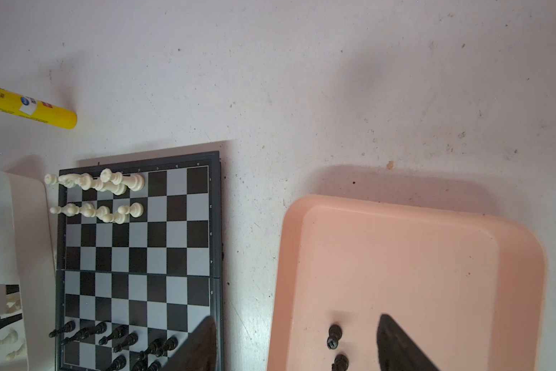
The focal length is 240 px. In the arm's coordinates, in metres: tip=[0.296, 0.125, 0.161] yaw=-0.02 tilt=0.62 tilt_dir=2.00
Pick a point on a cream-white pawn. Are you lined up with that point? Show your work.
Cream-white pawn: pixel (136, 209)
Where the gripper would land if it went straight down: (337, 260)
Error right in the picture ≈ -0.225 m
Error up in the picture ≈ 0.048 m
Picture right, in the arm's axes = (cos(yaw), sin(yaw)) = (cos(-0.02), sin(-0.02)) = (1.000, -0.020)
Picture up, in the arm's axes = (-sin(yaw), cos(yaw)) = (0.020, 1.000)
Move = error right · picture right + error up · picture up = -0.225 · (1.000, -0.020) + 0.048 · (0.020, 1.000) = (-0.224, 0.053) m
Target = tip + move = (0.296, 0.125) + (-0.224, 0.053) = (0.072, 0.178) m
Length of the move = √((-0.224)² + 0.053²) = 0.230 m
Lined up (within 0.02 m)? 0.230 ≥ 0.02, so no
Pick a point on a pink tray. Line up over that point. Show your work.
Pink tray: pixel (450, 270)
Where the gripper would land if it went straight down: (337, 260)
Error right in the picture ≈ 0.096 m
Error up in the picture ≈ -0.003 m
Picture right, in the arm's axes = (cos(yaw), sin(yaw)) = (cos(-0.02), sin(-0.02)) = (1.000, -0.020)
Picture up, in the arm's axes = (-sin(yaw), cos(yaw)) = (0.020, 1.000)
Move = error right · picture right + error up · picture up = 0.096 · (1.000, -0.020) + (-0.003) · (0.020, 1.000) = (0.096, -0.005) m
Target = tip + move = (0.296, 0.125) + (0.096, -0.005) = (0.392, 0.120) m
Length of the move = √(0.096² + (-0.005)²) = 0.096 m
Already lined up (within 0.02 m)? 0.096 ≥ 0.02, so no
